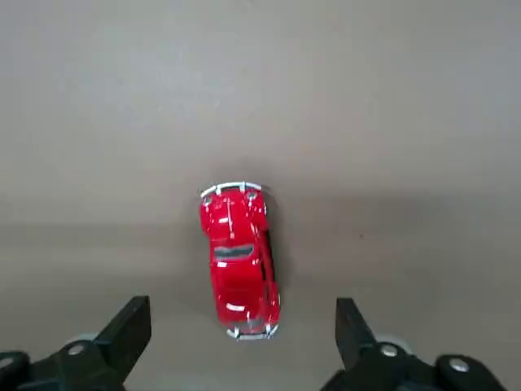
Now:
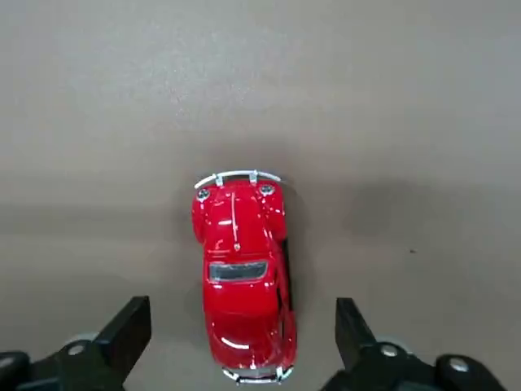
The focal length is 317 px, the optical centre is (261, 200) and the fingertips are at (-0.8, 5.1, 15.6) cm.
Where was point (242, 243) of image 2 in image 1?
[235, 234]
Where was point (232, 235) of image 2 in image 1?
[228, 229]
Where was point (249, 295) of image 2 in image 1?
[242, 269]
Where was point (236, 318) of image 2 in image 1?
[233, 286]
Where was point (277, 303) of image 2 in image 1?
[261, 275]
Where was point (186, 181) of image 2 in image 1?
[189, 193]
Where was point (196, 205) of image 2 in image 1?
[203, 209]
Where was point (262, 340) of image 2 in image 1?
[252, 302]
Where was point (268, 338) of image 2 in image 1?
[256, 300]
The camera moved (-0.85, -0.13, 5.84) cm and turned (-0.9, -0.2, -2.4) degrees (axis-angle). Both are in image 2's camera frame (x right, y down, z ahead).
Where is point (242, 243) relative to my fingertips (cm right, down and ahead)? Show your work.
Same point in image 1: (235, 234)
Lens distortion: small
With the camera's turn undone = (235, 234) rotated by (0.9, 0.2, 2.4) degrees = (235, 228)
Shift in y = 228 - 243 = -15 px
Pixels from centre = 228 - 200 = 28 px
Depth = (focal length * move down - pixels from centre * move ahead) / shift = (317 * (-0.13) - 28 * 5.84) / (-15) = (-41.21 - 163.52) / (-15) = -204.73 / (-15) = 13.6 cm
Right of the camera = (x - centre x) * depth / focal length = (242 - 261) * 13.6 / 317 = -0.8 cm
Down from the camera = (y - centre y) * depth / focal length = (243 - 200) * 13.6 / 317 = 1.8 cm
Offset = (right, down, depth) - fingertips = (-0.8, 1.8, 13.6) - (-0.8, 5.1, 15.6) = (0.0, -3.3, -2.0) cm
If I closed now, would that point be between the fingertips? no
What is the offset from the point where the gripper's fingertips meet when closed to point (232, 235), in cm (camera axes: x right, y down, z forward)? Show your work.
Same point in image 1: (228, 229)
Lens distortion: small
With the camera's turn undone = (228, 229) rotated by (0.9, 0.2, 2.4) degrees = (228, 223)
Shift in y = 223 - 235 = -12 px
Pixels from centre = 223 - 200 = 23 px
Depth = (focal length * move down - pixels from centre * move ahead) / shift = (317 * (-0.13) - 23 * 5.84) / (-12) = (-41.21 - 134.32) / (-12) = -175.53 / (-12) = 14.6 cm
Right of the camera = (x - centre x) * depth / focal length = (232 - 261) * 14.6 / 317 = -1.3 cm
Down from the camera = (y - centre y) * depth / focal length = (235 - 200) * 14.6 / 317 = 1.6 cm
Offset = (right, down, depth) - fingertips = (-1.3, 1.6, 14.6) - (-0.8, 5.1, 15.6) = (-0.5, -3.5, -1.0) cm
If I closed now, would that point be between the fingertips? no
